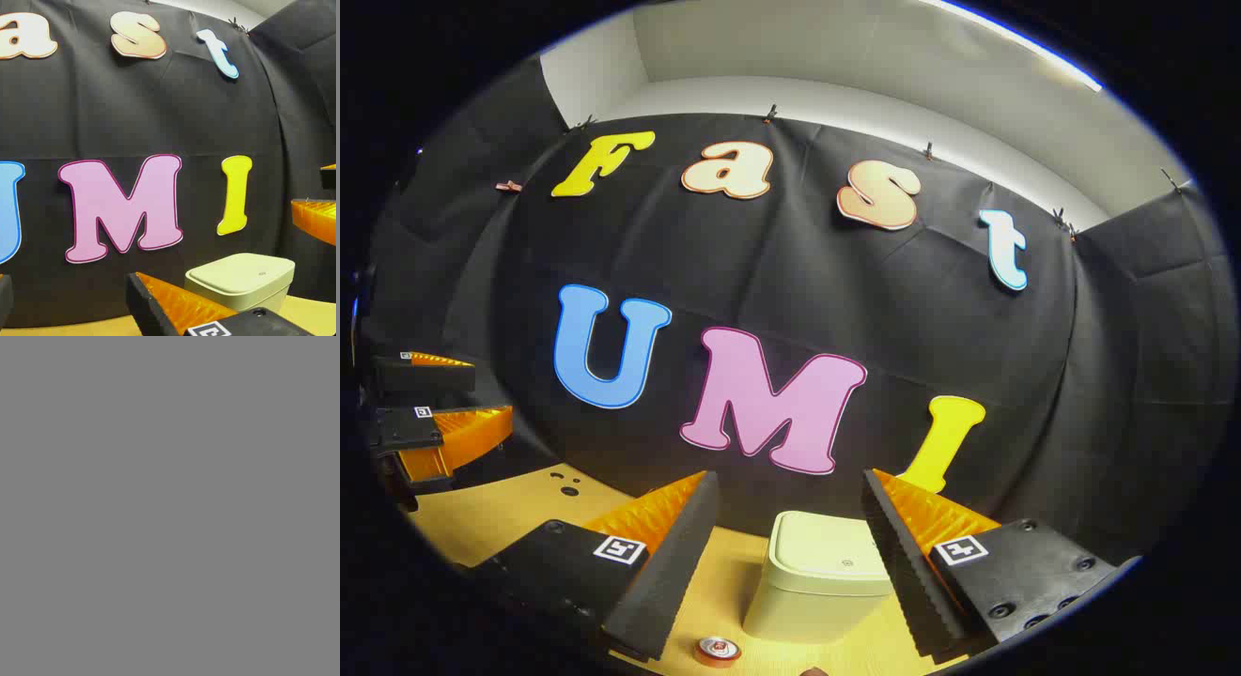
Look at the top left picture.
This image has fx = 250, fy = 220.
Input: Distance, the bin at (242, 280) to pixel (74, 211)? Roughly is fine. Write numbers in words.
Output: Four hundred fifty-two millimetres.
Input: In this picture, how far from the camera is pixel (179, 272)? Roughly is fine. Write numbers in words.
Output: Seven hundred forty millimetres.
Input: Who is nearer to the camera, pixel (143, 217) or the bin at (242, 280)?
Output: The bin at (242, 280).
Input: How far away from the viewer does pixel (74, 211) sit? Roughly is fine. Write numbers in words.
Output: Five hundred sixty-two millimetres.
Input: What's the depth to pixel (175, 149)? Roughly is fine. Write numbers in words.
Output: Seven hundred fifty-one millimetres.
